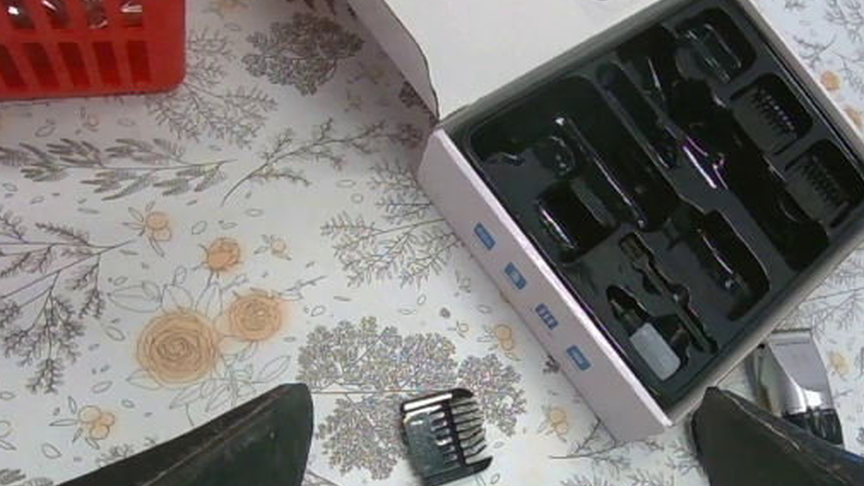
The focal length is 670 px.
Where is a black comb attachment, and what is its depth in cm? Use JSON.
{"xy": [443, 423], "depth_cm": 37.4}
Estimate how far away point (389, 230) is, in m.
0.403
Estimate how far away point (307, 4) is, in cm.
42.7
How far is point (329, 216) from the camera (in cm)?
39.4
